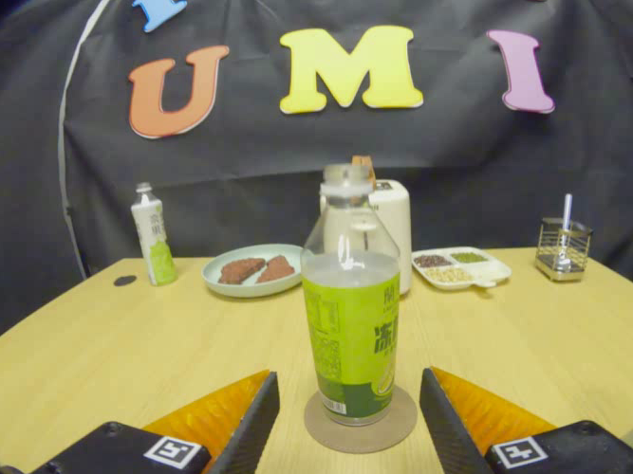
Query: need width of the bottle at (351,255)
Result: Maybe 5.2 cm.
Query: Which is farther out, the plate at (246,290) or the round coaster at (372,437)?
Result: The plate is deeper.
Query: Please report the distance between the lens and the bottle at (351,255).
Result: It's roughly 15.9 cm from the lens.
